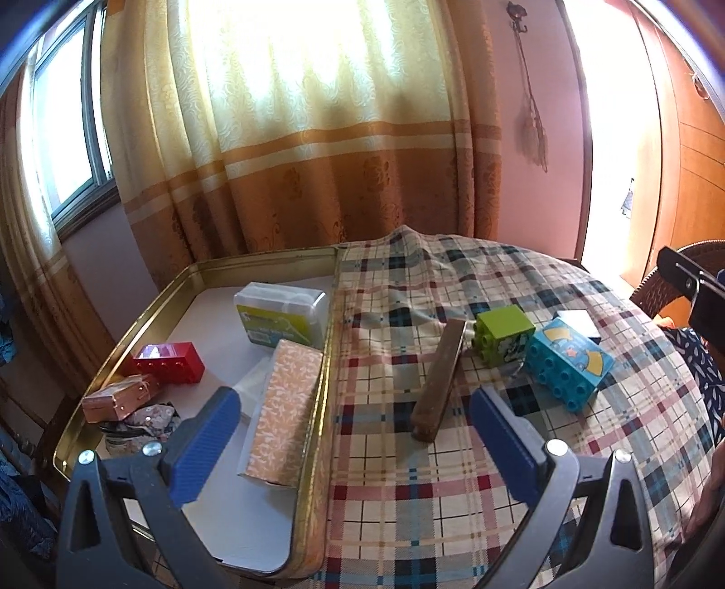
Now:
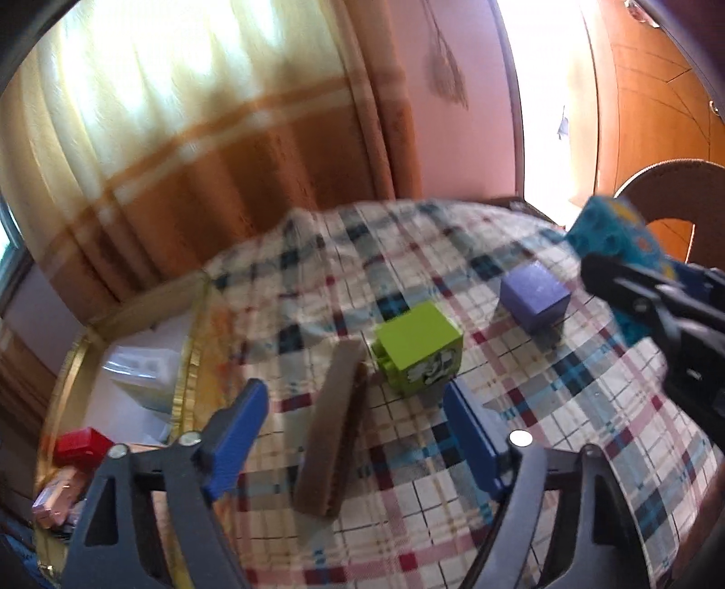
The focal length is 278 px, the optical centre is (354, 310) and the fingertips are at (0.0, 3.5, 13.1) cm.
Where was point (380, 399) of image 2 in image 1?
[471, 366]
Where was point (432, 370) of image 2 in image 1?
[512, 348]
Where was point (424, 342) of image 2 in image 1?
[511, 326]
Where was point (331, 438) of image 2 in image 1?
[445, 380]
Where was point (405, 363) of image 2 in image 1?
[500, 335]
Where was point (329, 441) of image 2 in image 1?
[444, 381]
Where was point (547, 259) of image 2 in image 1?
[592, 300]
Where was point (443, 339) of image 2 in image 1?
[525, 325]
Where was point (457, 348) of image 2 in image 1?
[530, 338]
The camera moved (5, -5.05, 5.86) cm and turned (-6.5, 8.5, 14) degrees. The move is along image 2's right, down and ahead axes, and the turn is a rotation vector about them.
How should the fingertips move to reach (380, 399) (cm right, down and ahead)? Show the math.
Same point in image 1: (471, 366)
Lens distortion: small
With the camera's turn undone = (471, 366) rotated by (6.5, -8.5, -14) degrees = (430, 309)
Parallax in y = 309 - 399 = -90 px
Pixels from centre = 309 - 310 = -1 px
Depth = (focal length * move down - pixels from centre * move ahead) / parallax = (278 * (-5.05) - (-1) * 5.86) / (-90) = (-1403.9 - (-5.86)) / (-90) = -1398.04 / (-90) = 15.5 cm
Right of the camera: about 1.5 cm
Down from the camera: about 5.1 cm
From the fingertips = (right, down, depth) - fingertips = (1.5, 5.1, 15.5) - (0.0, 3.5, 13.1) = (1.5, 1.6, 2.4) cm
Would the fingertips close on that exact spot? no
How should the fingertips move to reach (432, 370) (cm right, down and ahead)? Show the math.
Same point in image 1: (512, 348)
Lens distortion: noticeable, but triangulation still works here
With the camera's turn undone = (512, 348) rotated by (6.5, -8.5, -14) degrees = (462, 283)
Parallax in y = 283 - 370 = -87 px
Pixels from centre = 283 - 310 = -27 px
Depth = (focal length * move down - pixels from centre * move ahead) / parallax = (278 * (-5.05) - (-27) * 5.86) / (-87) = (-1403.9 - (-158.22)) / (-87) = -1245.68 / (-87) = 14.3 cm
Right of the camera: about 4.2 cm
Down from the camera: about 3.2 cm
From the fingertips = (right, down, depth) - fingertips = (4.2, 3.2, 14.3) - (0.0, 3.5, 13.1) = (4.2, -0.3, 1.2) cm
Would the fingertips close on that exact spot? maybe
